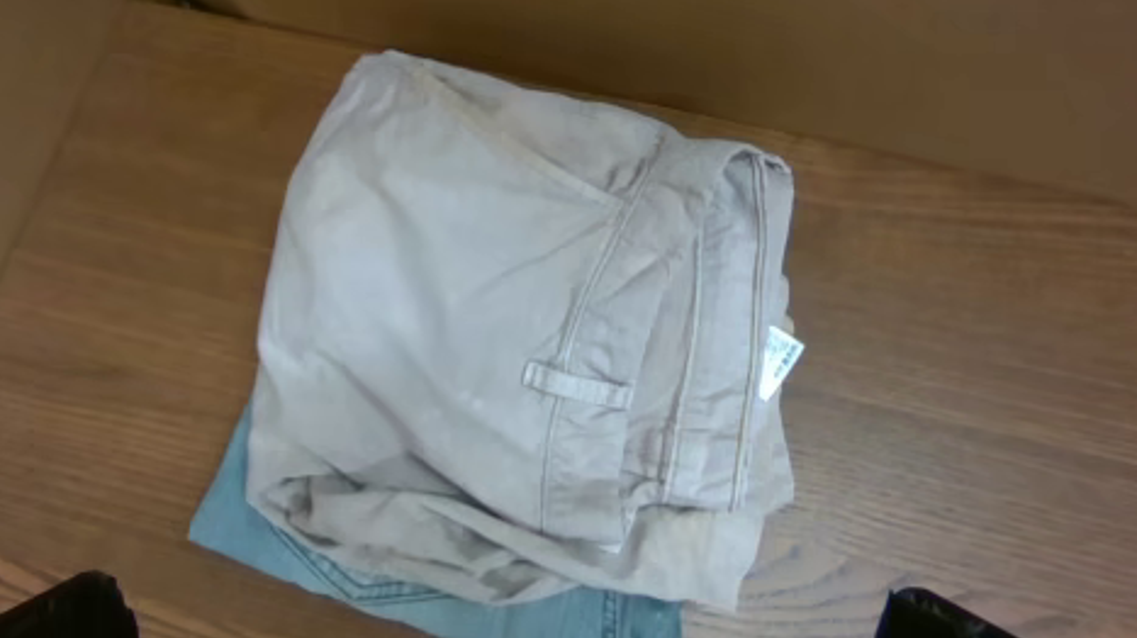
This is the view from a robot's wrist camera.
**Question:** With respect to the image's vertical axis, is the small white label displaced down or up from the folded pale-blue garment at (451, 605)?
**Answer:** Up

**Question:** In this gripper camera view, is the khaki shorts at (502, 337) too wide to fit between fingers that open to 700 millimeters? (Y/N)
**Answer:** N

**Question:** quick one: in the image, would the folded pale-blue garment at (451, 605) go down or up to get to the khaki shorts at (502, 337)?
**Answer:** Up

